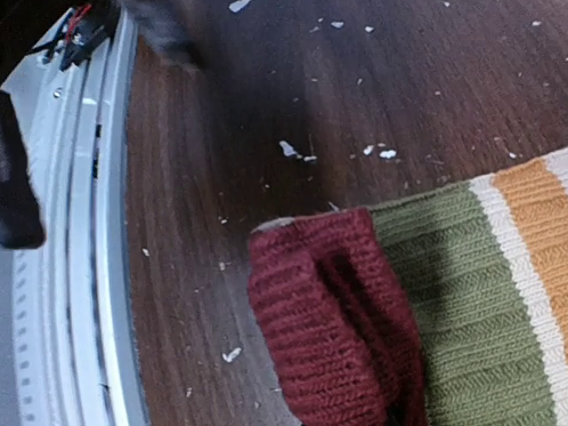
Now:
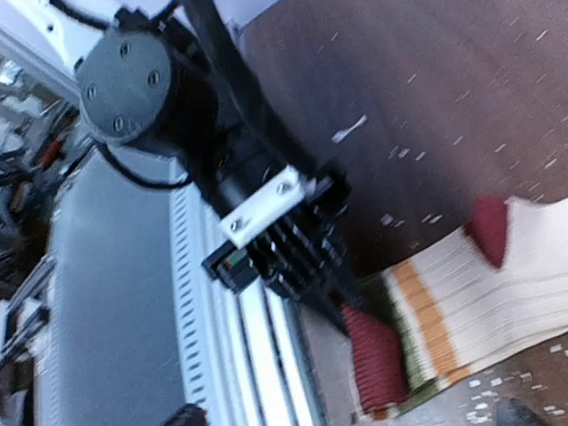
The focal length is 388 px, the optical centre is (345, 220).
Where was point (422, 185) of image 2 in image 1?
[367, 82]
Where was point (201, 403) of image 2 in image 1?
[34, 419]
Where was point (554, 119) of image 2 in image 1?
out of view
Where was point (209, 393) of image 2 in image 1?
[39, 408]
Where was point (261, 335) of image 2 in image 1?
[89, 336]
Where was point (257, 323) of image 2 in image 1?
[84, 316]
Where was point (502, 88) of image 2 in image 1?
out of view
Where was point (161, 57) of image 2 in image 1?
out of view
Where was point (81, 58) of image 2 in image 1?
out of view
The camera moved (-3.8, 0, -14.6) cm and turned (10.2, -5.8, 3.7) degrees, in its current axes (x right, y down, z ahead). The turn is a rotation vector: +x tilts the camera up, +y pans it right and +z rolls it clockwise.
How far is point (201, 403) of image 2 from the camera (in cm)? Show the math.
In image 1: (34, 419)
Lens distortion: too large to triangulate
Depth by eye ~ 30.0 cm
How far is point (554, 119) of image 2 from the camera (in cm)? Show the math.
In image 1: out of view, so can't triangulate
Depth by eye ~ 24.9 cm
